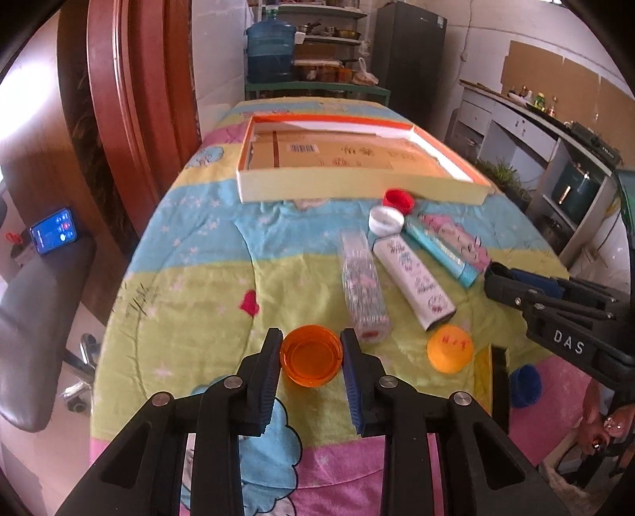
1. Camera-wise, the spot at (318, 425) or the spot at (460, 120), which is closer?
the spot at (318, 425)
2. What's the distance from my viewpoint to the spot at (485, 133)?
roughly 42.0 in
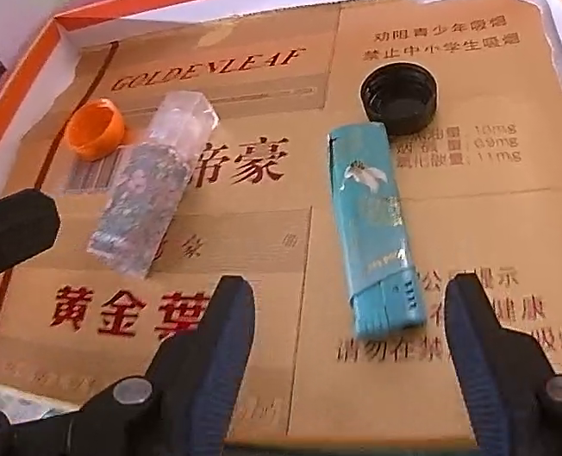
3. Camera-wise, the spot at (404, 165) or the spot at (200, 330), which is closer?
the spot at (200, 330)
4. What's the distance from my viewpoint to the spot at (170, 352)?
roughly 3.8 in
